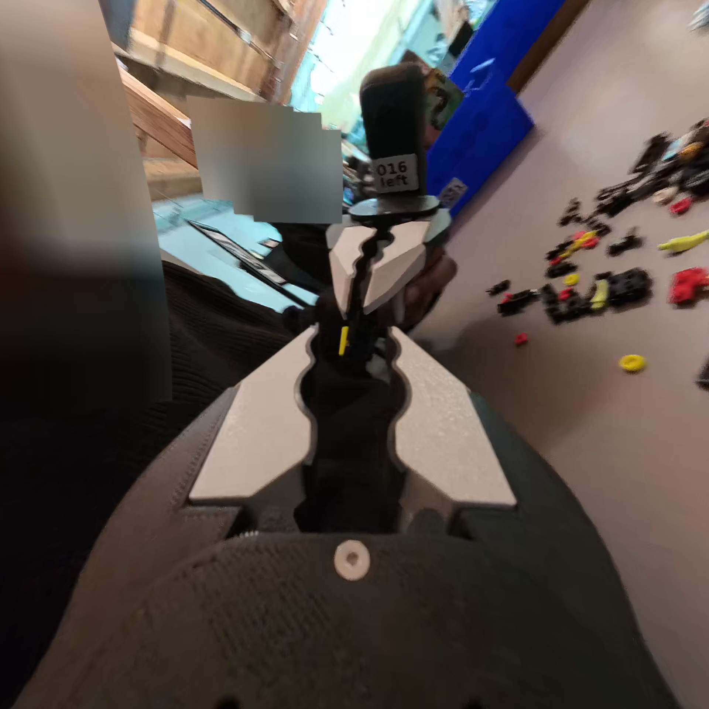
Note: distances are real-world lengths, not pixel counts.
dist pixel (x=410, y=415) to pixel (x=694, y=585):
11.0cm
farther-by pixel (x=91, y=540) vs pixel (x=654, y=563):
6.9cm
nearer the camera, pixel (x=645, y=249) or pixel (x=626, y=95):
pixel (x=645, y=249)
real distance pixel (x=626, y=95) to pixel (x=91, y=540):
54.0cm
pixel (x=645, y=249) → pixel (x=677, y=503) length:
14.2cm
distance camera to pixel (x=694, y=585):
9.5cm
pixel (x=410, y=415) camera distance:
8.4cm
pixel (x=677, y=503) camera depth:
10.8cm
